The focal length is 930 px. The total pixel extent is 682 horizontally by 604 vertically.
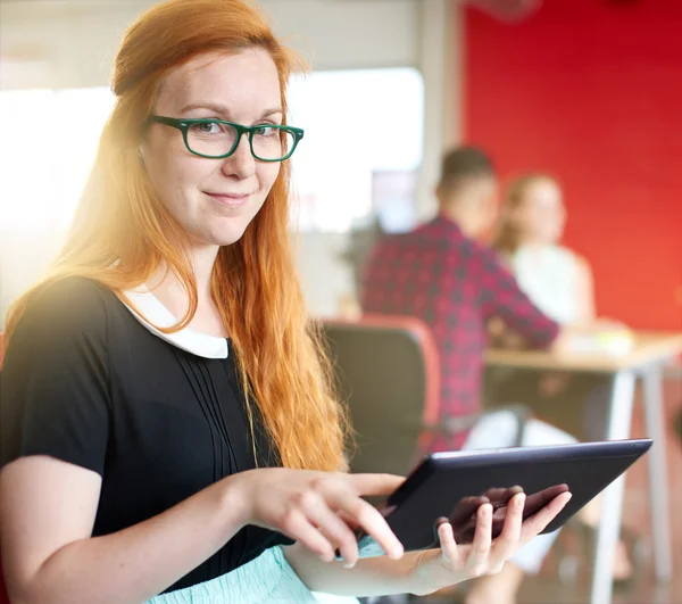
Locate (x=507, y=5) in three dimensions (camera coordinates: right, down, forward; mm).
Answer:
(1008, -1796, 5625)

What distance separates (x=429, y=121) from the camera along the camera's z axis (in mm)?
6602

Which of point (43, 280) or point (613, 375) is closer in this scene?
point (43, 280)

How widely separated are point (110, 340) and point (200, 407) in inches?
5.4

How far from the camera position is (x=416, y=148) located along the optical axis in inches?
263

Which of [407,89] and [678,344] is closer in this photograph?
[678,344]

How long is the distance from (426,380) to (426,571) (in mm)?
1513

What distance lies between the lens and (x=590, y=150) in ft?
20.3

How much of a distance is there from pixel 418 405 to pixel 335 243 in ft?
13.7

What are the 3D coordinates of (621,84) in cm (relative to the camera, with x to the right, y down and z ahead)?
(182, -141, 605)

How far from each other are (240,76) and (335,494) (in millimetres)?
451

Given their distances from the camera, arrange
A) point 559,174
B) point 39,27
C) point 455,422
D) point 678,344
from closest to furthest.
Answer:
point 39,27 → point 455,422 → point 678,344 → point 559,174

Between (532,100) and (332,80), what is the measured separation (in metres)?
1.39

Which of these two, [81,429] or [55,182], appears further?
[55,182]

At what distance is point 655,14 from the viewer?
5.91m

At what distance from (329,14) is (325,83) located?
55cm

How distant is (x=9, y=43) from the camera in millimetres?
1426

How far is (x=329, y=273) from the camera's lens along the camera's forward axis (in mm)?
6758

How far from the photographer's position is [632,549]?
11.3 feet

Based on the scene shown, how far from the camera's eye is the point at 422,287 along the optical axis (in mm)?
2908

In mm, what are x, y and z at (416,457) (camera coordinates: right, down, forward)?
(220, 454, 2709)

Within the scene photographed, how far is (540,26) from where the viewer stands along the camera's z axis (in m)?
6.26

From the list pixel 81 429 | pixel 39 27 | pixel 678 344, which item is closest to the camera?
pixel 81 429
